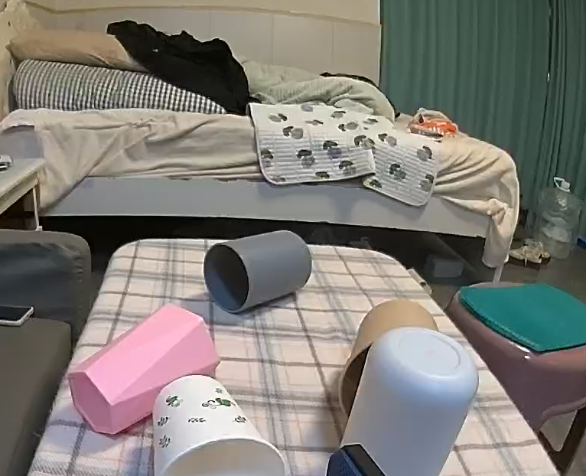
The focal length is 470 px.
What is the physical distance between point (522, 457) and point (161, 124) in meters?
1.444

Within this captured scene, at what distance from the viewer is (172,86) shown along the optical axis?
1633 millimetres

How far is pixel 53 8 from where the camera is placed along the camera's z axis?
8.088 ft

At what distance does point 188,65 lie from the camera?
1684mm

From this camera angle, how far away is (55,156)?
55.51 inches

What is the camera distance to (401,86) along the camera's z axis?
3.182m

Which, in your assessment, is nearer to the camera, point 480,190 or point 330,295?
point 330,295

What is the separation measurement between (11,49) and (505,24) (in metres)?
3.360

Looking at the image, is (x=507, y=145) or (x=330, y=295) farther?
(x=507, y=145)

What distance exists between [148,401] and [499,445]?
0.279 meters

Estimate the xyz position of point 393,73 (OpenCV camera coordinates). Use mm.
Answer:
(760, -1148, 3143)

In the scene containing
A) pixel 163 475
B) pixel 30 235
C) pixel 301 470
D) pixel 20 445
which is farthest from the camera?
pixel 30 235

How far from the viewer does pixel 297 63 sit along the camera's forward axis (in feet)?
9.757

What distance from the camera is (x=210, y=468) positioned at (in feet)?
0.704

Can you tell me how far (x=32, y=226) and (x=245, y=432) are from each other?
1400 millimetres

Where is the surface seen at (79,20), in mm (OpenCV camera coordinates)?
(-1240, -1466, 2593)

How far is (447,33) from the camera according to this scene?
3123 mm

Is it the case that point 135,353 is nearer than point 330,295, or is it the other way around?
point 135,353

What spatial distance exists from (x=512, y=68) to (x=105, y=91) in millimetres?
3092

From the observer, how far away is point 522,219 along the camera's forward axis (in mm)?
3320

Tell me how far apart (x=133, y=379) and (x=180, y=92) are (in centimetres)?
151.1

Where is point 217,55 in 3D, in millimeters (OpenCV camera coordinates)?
(-255, -728, 1762)

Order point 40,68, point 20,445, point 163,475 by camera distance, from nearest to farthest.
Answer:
point 163,475
point 20,445
point 40,68
